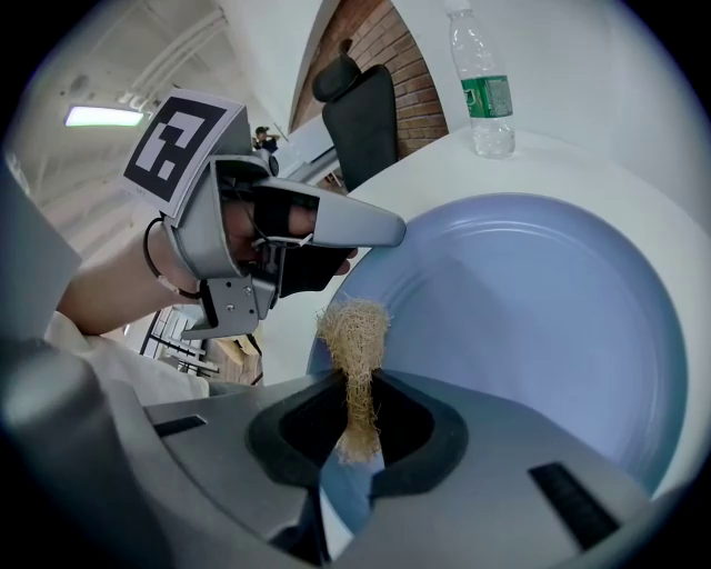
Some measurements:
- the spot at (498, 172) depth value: 0.152 metres.
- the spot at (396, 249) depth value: 0.131 metres.
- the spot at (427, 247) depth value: 0.130 metres.
